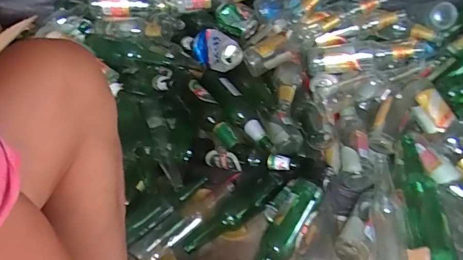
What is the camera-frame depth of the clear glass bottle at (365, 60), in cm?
93.5
